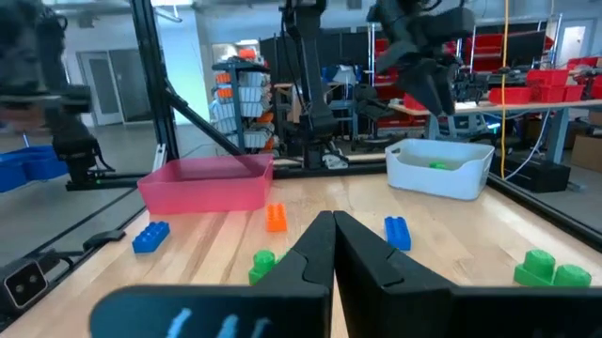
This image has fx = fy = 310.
Q1. In the image from the wrist camera, what shift lines the gripper up on the green block at [571, 276] in cm? Format: JSON Count right and up as positive.
A1. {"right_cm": 26.0, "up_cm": -15.1}

Q2. Is the orange block at [277, 210] on the left or right of the gripper as seen in the photo? Format: JSON
A2. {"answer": "left"}

Q3. I need to line up with the small blue block at [147, 240]. How far sideways in cm? Format: JSON Positive means right.
A3. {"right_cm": -24.8}

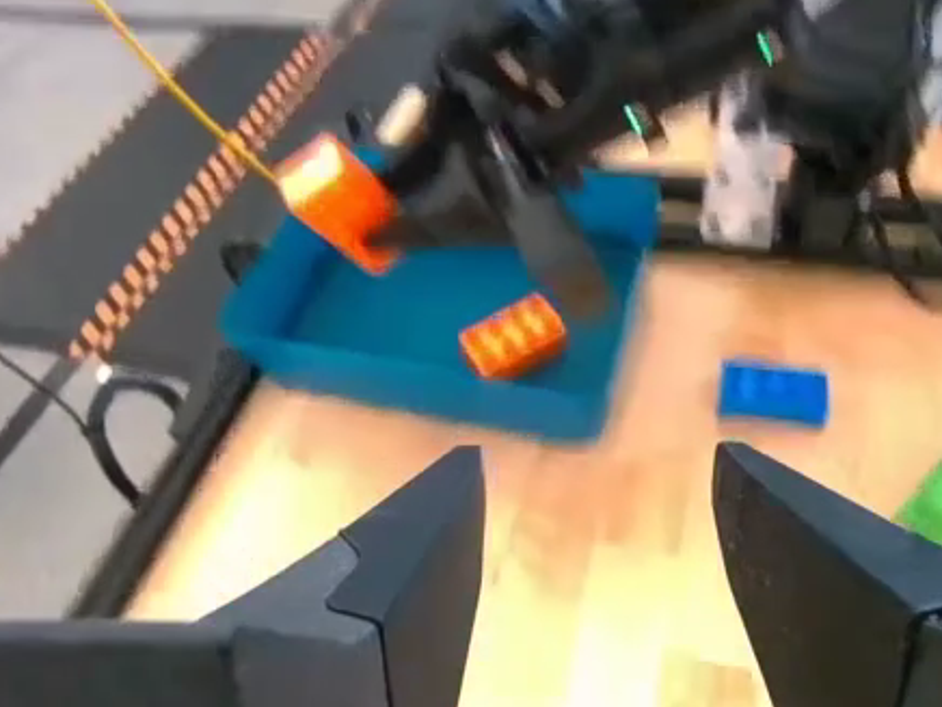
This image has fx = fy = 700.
Q4. Is the small blue studded plastic brick at [765, 390] on the left or right of the gripper as seen in the photo? Format: JSON
A4. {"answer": "right"}

Q5. I need to line up with the orange brick at [515, 340]. How far sideways in cm? Format: JSON Positive means right.
A5. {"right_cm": -2.3}

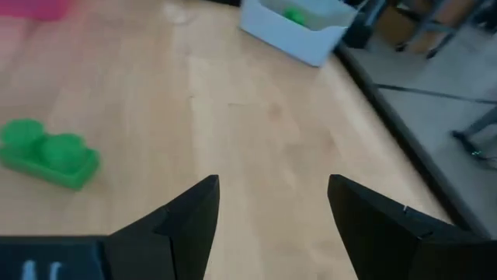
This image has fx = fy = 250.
Q6. Is the green block at [52, 156] on the left or right of the gripper as seen in the photo? Format: JSON
A6. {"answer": "left"}

